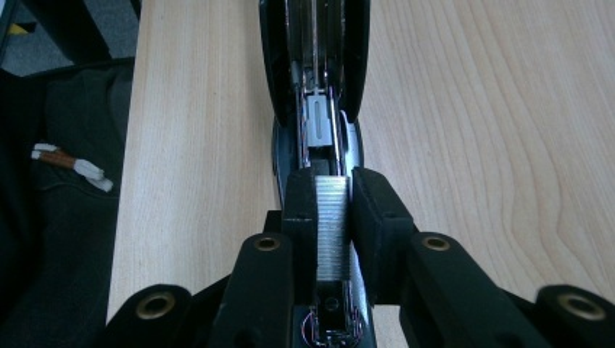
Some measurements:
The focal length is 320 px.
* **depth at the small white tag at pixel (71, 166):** 27.2 centimetres
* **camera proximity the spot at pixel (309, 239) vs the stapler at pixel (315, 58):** the spot at pixel (309, 239)
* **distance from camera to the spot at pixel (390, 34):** 22.7 centimetres
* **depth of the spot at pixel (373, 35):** 22.7 centimetres
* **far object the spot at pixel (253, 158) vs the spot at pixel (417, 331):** the spot at pixel (253, 158)
